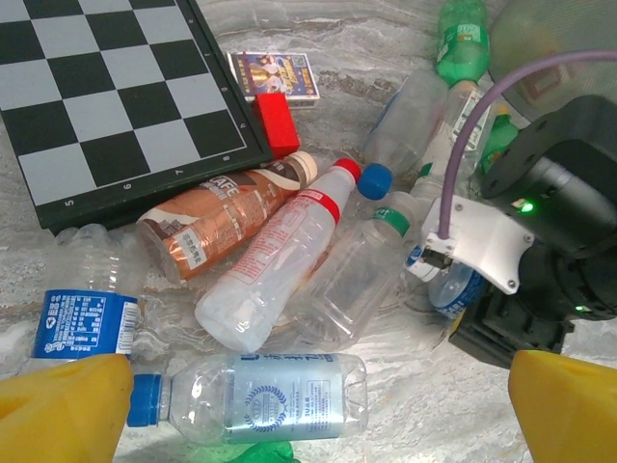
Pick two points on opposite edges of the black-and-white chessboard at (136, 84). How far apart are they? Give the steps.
True span ≈ 18.0 cm
Endpoints: (8, 131), (221, 54)
Span in pixels = √((221 − 8)² + (131 − 54)²) = 226 px
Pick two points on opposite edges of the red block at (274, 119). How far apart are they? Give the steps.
True span ≈ 6.3 cm
Endpoints: (266, 94), (286, 154)
Span in pixels = √((286 − 266)² + (154 − 94)²) = 63 px
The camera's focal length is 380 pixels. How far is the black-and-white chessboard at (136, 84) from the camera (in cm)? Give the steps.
Distance from the camera = focal length × true span ÷ span in pixels = 380 × 18.0 ÷ 226 = 30.3 cm
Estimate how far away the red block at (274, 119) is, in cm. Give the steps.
Distance from the camera = focal length × true span ÷ span in pixels = 380 × 6.3 ÷ 63 = 38.0 cm
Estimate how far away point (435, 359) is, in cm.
35.8
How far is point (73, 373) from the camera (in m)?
0.079
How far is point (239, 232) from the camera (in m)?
0.289
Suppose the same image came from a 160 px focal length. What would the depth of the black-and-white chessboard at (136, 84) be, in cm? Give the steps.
Distance from the camera = focal length × true span ÷ span in pixels = 160 × 18.0 ÷ 226 = 12.7 cm
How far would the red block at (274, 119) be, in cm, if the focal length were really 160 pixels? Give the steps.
Distance from the camera = focal length × true span ÷ span in pixels = 160 × 6.3 ÷ 63 = 16.0 cm
